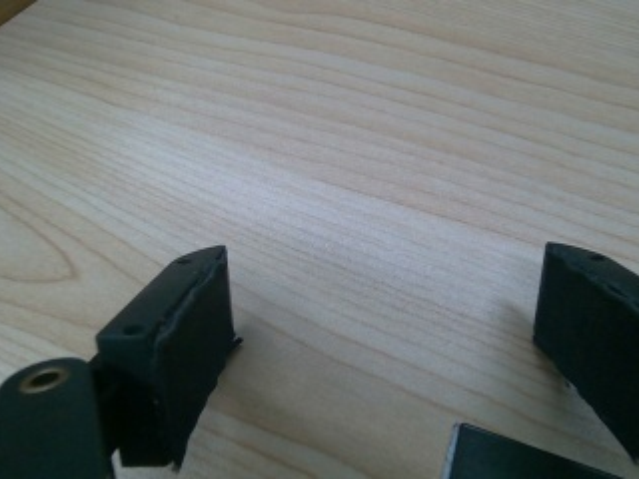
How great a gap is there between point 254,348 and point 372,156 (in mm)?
65

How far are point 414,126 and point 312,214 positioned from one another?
0.04 meters

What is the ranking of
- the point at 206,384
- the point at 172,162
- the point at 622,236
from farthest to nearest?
1. the point at 172,162
2. the point at 622,236
3. the point at 206,384

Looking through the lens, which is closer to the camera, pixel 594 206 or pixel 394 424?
pixel 394 424

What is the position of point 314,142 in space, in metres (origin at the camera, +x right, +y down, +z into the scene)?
(-0.001, -0.030, 0.133)

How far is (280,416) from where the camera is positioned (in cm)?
9.5

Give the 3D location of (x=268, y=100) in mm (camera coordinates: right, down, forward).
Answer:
(-16, -45, 143)

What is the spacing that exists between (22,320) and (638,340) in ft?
0.42

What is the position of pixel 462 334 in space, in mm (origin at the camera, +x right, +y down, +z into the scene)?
(34, 22, 101)

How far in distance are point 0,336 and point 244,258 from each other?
0.197 feet

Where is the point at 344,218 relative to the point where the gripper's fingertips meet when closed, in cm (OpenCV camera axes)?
(-0.9, -1.2, 0.7)

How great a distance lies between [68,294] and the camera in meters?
0.11

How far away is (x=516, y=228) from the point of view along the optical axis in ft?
0.37

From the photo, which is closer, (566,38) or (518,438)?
(518,438)

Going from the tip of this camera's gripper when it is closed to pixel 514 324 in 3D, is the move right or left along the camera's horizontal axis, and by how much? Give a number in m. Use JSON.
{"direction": "right", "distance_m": 0.031}

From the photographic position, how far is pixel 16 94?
15.1 centimetres

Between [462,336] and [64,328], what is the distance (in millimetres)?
95

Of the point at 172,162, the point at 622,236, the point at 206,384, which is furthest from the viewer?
the point at 172,162

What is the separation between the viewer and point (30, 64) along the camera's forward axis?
0.16 m

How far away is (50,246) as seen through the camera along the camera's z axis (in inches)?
4.73

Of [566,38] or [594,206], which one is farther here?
[566,38]

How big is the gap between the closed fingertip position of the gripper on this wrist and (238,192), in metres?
0.05

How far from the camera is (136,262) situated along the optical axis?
0.381 feet

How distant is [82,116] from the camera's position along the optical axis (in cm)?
14.4

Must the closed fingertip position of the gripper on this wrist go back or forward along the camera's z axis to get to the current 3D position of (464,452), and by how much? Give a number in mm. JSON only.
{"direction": "back", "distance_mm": 24}

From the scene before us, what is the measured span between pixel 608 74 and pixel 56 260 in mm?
180

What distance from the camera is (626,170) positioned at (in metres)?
0.12
